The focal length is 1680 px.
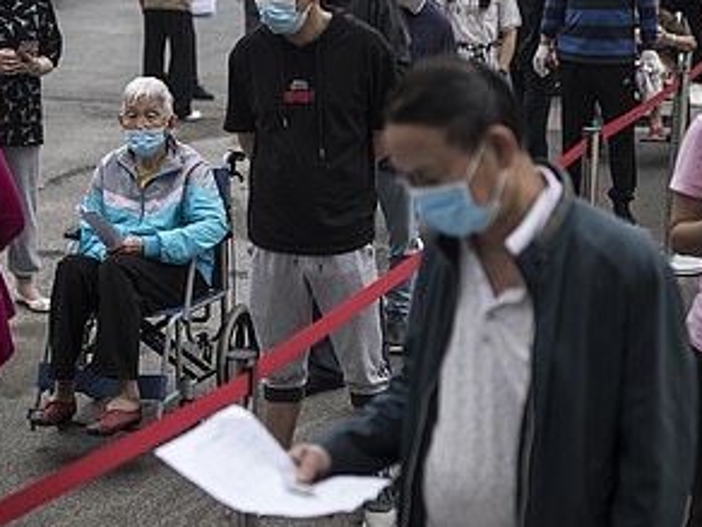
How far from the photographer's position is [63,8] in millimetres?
21604

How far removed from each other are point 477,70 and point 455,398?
62 cm

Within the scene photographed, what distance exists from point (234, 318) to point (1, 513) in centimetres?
310

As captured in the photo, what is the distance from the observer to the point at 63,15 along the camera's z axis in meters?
21.0

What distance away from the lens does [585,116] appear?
396 inches

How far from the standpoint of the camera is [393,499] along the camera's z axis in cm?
616

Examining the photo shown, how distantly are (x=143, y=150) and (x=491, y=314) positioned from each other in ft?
13.5

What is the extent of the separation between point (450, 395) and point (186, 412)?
1.46 m

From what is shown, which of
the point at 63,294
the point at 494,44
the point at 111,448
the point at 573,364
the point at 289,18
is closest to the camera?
the point at 573,364

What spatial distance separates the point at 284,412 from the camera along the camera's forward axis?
6067mm

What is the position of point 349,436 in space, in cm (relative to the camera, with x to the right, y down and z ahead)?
(0, 35, 339)

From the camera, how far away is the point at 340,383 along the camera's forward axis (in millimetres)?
7572

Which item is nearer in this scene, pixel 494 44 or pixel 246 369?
pixel 246 369

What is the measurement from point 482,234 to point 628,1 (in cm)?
703

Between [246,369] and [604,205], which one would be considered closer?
[246,369]

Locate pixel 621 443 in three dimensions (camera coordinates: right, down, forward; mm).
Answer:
(487, 325, 3049)

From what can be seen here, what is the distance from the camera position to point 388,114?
3062 mm

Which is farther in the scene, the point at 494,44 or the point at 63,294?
the point at 494,44

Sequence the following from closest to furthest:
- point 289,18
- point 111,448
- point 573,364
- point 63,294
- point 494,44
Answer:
point 573,364, point 111,448, point 289,18, point 63,294, point 494,44

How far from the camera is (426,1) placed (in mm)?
8367

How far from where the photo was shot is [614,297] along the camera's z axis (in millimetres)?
2989

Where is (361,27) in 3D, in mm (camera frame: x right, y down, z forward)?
(38, -826, 5886)

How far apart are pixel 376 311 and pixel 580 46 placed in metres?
4.15
